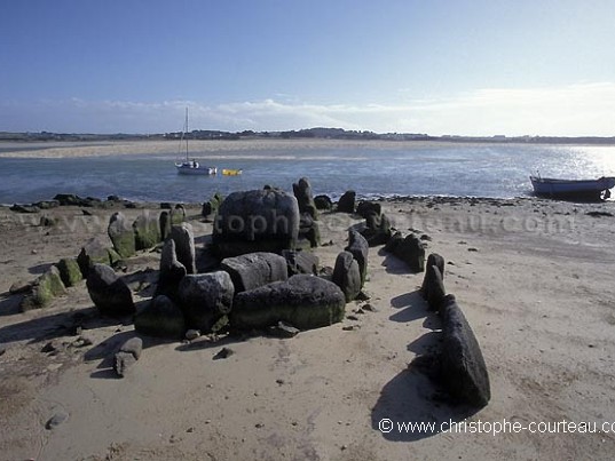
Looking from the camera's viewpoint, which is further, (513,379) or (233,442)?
(513,379)

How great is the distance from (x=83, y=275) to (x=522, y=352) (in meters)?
7.93

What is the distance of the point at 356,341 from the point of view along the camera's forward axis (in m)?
6.90

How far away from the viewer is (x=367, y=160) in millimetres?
59250

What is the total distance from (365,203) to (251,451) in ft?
47.0

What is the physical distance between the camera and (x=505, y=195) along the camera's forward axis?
30658 mm

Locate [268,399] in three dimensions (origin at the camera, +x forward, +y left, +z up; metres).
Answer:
(5.43, 0.44, -1.89)

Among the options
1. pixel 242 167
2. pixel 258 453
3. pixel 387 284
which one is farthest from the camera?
pixel 242 167

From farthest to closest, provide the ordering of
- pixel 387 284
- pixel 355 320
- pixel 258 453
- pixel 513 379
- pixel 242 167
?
pixel 242 167
pixel 387 284
pixel 355 320
pixel 513 379
pixel 258 453

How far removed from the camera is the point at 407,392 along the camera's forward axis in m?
5.63

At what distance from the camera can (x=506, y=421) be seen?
523 centimetres

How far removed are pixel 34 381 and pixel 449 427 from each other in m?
4.77

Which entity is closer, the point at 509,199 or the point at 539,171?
the point at 509,199

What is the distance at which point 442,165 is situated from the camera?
55.1 meters

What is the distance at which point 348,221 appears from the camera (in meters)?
16.8

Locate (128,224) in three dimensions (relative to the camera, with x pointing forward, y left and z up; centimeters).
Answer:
(1202, 445, 14)

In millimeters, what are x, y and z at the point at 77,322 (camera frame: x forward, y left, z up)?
(7379, 3535, -1407)

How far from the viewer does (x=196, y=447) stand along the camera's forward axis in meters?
4.64

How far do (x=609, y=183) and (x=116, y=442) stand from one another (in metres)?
30.7

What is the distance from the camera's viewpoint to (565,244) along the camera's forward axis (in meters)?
14.6

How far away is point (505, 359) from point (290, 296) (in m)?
3.02

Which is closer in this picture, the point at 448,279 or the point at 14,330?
the point at 14,330

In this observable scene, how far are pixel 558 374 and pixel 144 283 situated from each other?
7.01 meters
